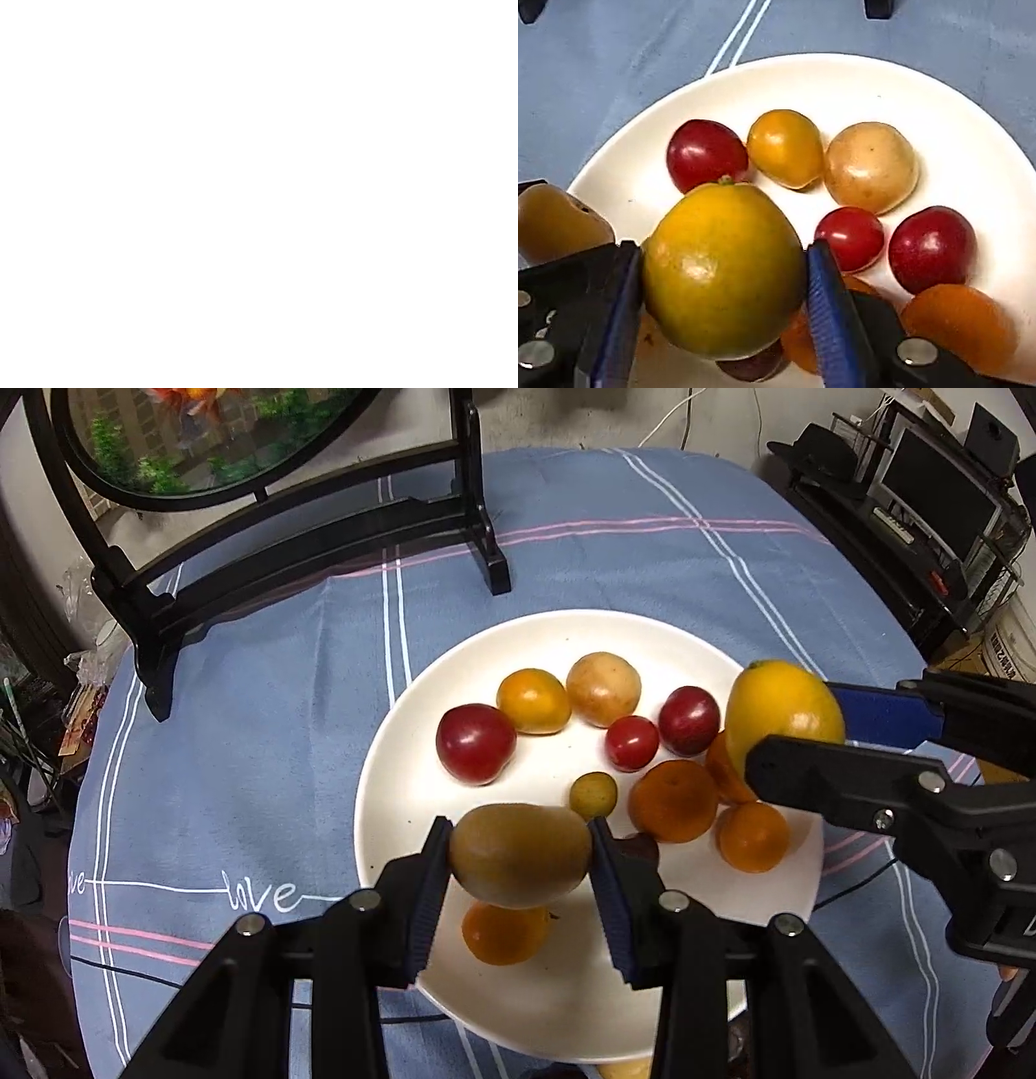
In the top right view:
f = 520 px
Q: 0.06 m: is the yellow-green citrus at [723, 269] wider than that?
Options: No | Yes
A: No
